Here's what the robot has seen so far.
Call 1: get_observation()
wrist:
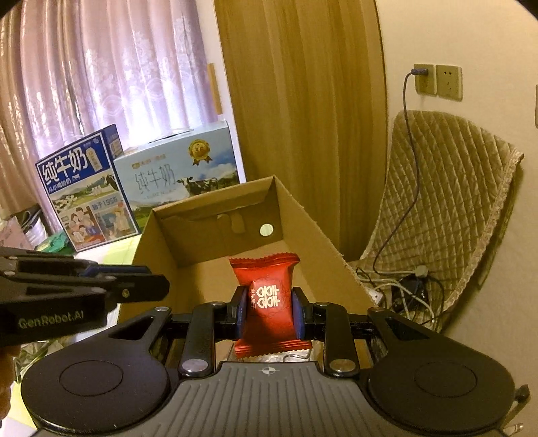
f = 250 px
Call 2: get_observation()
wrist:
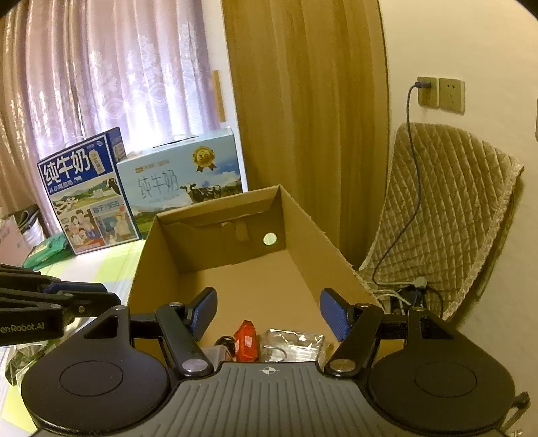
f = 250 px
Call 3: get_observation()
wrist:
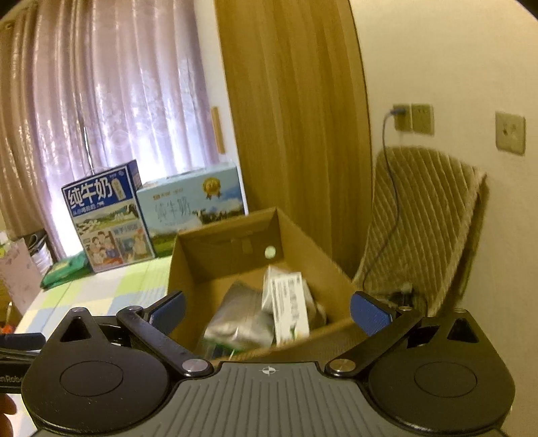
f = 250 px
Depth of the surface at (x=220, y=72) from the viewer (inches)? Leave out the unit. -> 27.8
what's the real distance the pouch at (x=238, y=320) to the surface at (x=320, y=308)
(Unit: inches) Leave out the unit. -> 4.6
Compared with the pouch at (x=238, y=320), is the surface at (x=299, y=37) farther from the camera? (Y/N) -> Y
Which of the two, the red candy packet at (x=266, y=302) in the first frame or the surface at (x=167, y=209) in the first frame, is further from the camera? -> surface at (x=167, y=209) in the first frame
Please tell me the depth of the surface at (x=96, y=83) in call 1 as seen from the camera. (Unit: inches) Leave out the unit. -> 39.8
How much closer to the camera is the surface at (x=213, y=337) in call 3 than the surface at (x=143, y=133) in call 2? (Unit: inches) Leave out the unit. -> 38.0
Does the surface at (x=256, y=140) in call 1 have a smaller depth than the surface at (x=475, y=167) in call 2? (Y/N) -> N
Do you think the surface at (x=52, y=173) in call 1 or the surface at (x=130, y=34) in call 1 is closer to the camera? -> surface at (x=52, y=173) in call 1
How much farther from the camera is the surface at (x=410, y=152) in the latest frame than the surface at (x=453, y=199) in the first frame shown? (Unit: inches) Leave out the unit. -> 5.8
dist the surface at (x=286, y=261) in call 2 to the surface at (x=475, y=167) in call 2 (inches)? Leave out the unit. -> 18.1
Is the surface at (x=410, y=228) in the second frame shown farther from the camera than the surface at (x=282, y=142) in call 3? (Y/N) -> N
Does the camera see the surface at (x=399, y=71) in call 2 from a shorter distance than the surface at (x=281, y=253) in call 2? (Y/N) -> N
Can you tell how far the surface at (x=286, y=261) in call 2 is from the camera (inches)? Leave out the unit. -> 16.9
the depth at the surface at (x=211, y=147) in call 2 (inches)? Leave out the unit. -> 19.6
